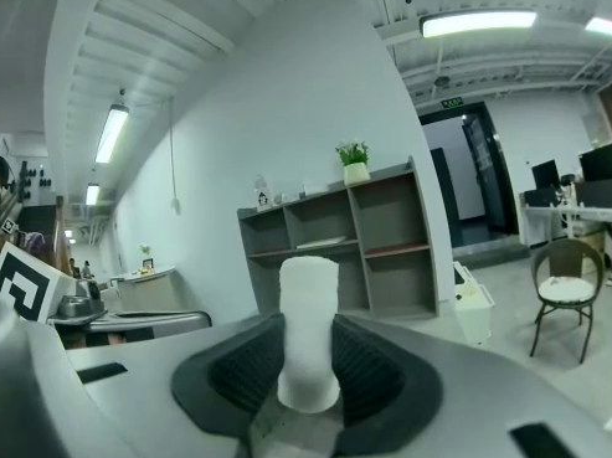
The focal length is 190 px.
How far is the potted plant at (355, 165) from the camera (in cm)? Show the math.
True size ~ 15.3 cm
Edges: (350, 143), (360, 182)
Size in pixels = sqrt((360 - 350)**2 + (182 - 143)**2) = 40 px
Depth = focal length * true size / size in pixels = 190 * 15.3 / 40 = 72.7 cm
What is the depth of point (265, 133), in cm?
100.5
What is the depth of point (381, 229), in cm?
76.7
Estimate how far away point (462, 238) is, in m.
2.902
